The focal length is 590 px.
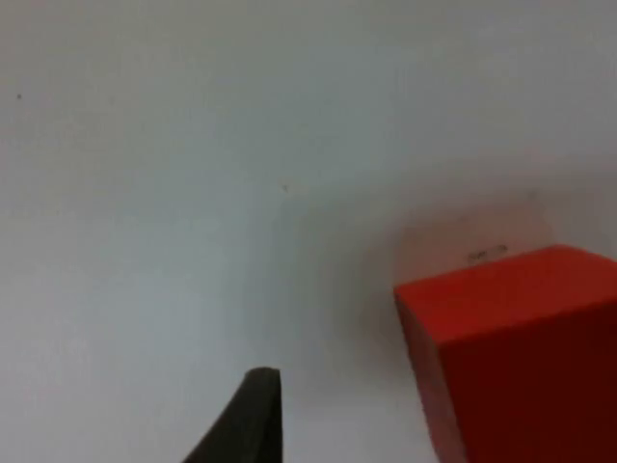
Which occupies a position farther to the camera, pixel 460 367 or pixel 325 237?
pixel 325 237

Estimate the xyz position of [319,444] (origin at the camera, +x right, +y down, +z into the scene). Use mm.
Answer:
(3, 53, 158)

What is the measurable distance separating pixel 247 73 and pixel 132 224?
47mm

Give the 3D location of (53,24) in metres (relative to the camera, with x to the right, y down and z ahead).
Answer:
(-0.061, -0.054, 0.143)

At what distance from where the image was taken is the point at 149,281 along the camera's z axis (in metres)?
0.151

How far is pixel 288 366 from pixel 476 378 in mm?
60

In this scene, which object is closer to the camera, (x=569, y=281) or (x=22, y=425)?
(x=569, y=281)

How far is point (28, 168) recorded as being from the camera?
0.482 feet

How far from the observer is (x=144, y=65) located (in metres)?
0.145

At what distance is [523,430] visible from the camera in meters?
0.108

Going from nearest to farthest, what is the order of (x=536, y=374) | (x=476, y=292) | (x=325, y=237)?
(x=536, y=374), (x=476, y=292), (x=325, y=237)

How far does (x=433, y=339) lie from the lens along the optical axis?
0.111 meters

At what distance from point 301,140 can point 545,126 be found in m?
0.061

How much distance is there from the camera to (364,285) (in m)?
0.153

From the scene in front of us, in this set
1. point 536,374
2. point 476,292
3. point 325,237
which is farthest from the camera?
point 325,237

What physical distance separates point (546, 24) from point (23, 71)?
12.8 centimetres

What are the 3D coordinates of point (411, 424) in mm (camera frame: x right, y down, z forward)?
(28, 47, 158)

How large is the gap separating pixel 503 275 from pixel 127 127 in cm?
9.8

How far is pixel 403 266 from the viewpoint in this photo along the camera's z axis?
15.3 centimetres

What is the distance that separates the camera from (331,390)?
0.156m

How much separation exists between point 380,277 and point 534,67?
6.5cm

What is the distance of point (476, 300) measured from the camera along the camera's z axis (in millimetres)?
125

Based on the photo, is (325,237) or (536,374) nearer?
(536,374)
